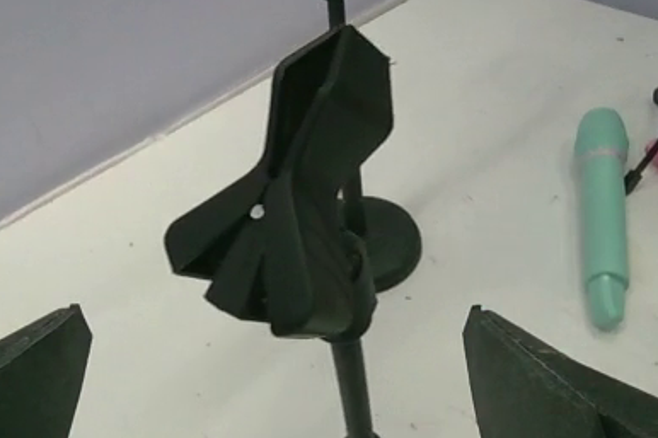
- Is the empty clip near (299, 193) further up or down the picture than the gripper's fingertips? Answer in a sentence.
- The empty clip near (299, 193) is further up in the picture.
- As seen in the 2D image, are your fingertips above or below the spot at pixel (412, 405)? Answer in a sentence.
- The fingertips appear above the spot at pixel (412, 405) in the 2D image.
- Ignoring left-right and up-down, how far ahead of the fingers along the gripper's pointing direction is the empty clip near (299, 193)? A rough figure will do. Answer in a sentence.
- Depth-wise, along the approach, the empty clip near (299, 193) lies in front of the fingers by 4 centimeters.
